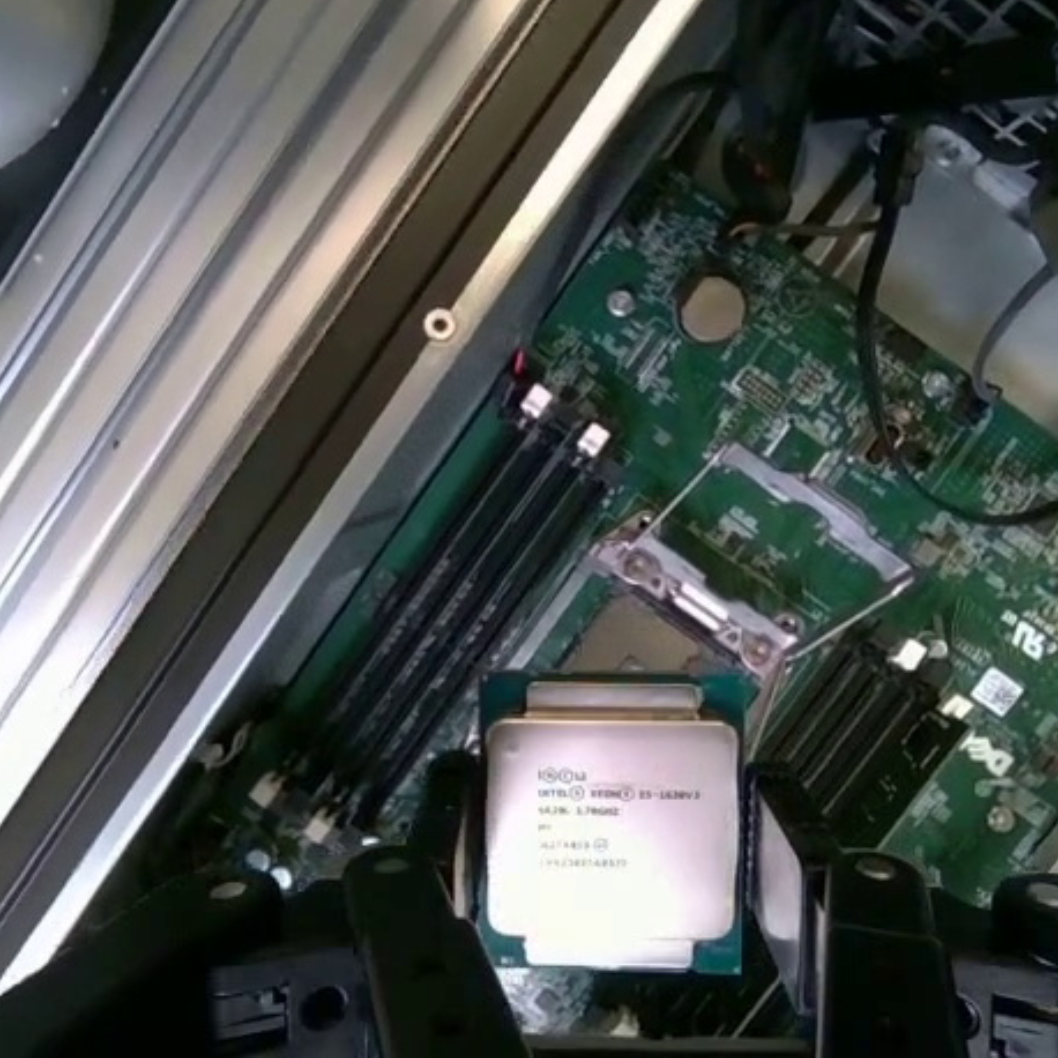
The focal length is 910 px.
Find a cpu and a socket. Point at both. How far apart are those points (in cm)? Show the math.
Cpu: at (613, 816), depth ≈ 14.0 cm
Socket: at (659, 636), depth ≈ 28.7 cm
Gap across the image ≈ 2.8 cm
Depth gap = 28.7 - 14.0 = 14.7 cm
Distance = sqrt(gap across the image^2 + depth gap^2) = sqrt(2.8^2 + 14.7^2) = 15.0 cm
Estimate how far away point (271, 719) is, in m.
0.299
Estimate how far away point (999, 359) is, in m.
0.294
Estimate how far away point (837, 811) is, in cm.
28.9
